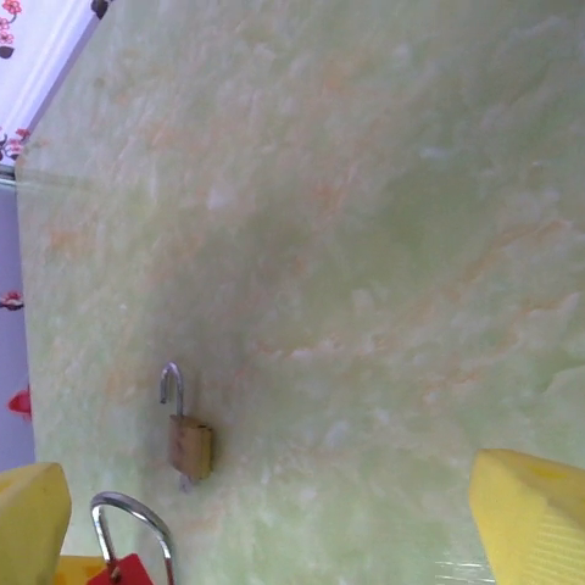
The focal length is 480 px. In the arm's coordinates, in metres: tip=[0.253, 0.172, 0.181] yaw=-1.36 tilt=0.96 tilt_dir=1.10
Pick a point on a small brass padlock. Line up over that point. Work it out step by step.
Small brass padlock: pixel (188, 445)
Where the gripper would land: (555, 399)
Gap right in the image ≈ -0.254 m
Gap up in the image ≈ -0.048 m
Image right, in the arm's axes = (cos(yaw), sin(yaw)) = (cos(-1.36), sin(-1.36)) = (0.209, -0.978)
Image up, in the arm's axes = (-sin(yaw), cos(yaw)) = (0.978, 0.209)
Move = gap right × image right + gap up × image up = -0.254 × (0.209, -0.978) + (-0.048) × (0.978, 0.209) = (-0.100, 0.238) m
Goal = tip + move = (0.253, 0.172) + (-0.100, 0.238) = (0.153, 0.410) m
Distance to move = √((-0.100)² + 0.238²) = 0.258 m
Lined up to begin with (within 0.02 m)? 0.258 ≥ 0.02, so no
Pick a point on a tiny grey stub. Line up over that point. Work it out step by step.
Tiny grey stub: pixel (184, 483)
Where the gripper would land: (555, 399)
Gap right in the image ≈ -0.281 m
Gap up in the image ≈ -0.085 m
Image right, in the arm's axes = (cos(yaw), sin(yaw)) = (cos(-1.36), sin(-1.36)) = (0.209, -0.978)
Image up, in the arm's axes = (-sin(yaw), cos(yaw)) = (0.978, 0.209)
Move = gap right × image right + gap up × image up = -0.281 × (0.209, -0.978) + (-0.085) × (0.978, 0.209) = (-0.142, 0.257) m
Goal = tip + move = (0.253, 0.172) + (-0.142, 0.257) = (0.111, 0.429) m
Distance to move = √((-0.142)² + 0.257²) = 0.294 m
Lined up to begin with (within 0.02 m)? 0.294 ≥ 0.02, so no
